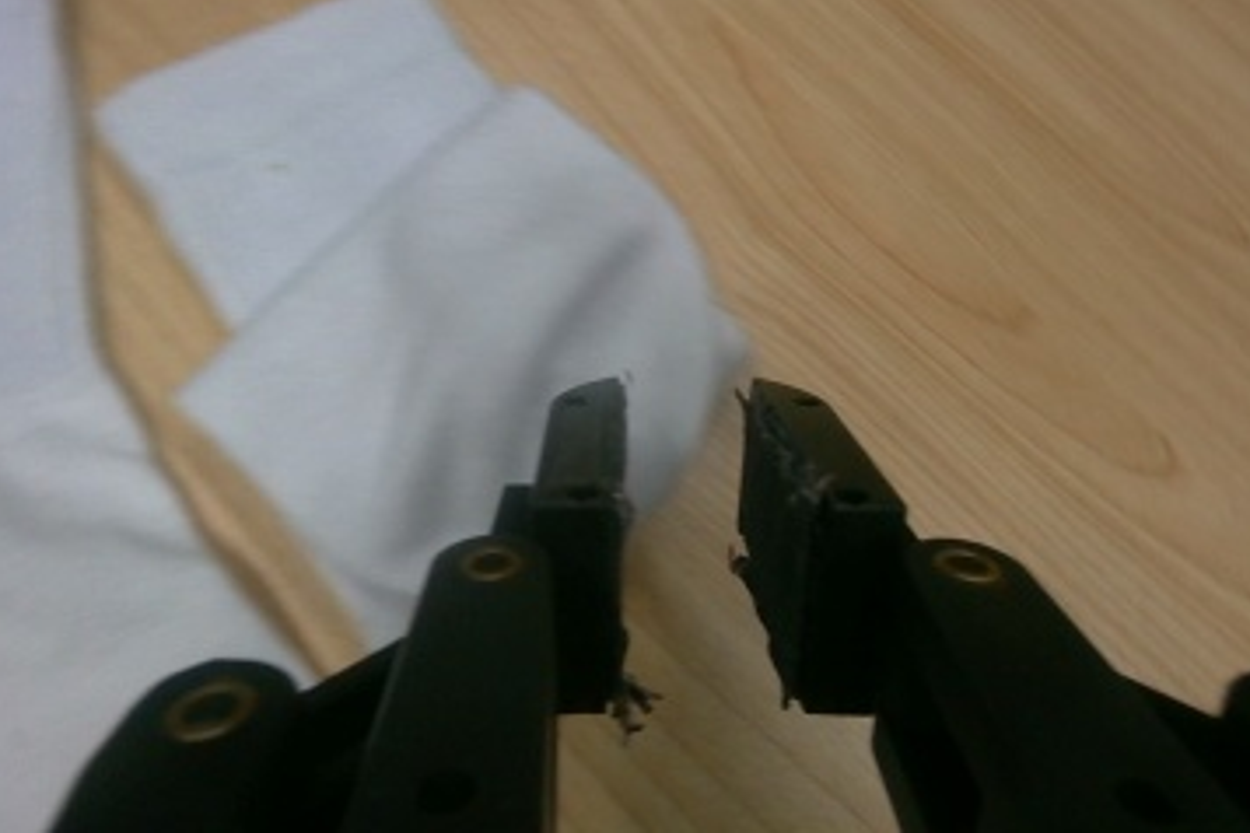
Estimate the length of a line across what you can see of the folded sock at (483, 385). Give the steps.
Physical size ≈ 9.7 cm
Edges: (309, 546), (672, 211)
Size in the image = √((672 - 309)² + (546 - 211)²) = 494 px
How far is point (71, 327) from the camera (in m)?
0.136
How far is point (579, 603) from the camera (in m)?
0.076
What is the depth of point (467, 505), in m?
0.123
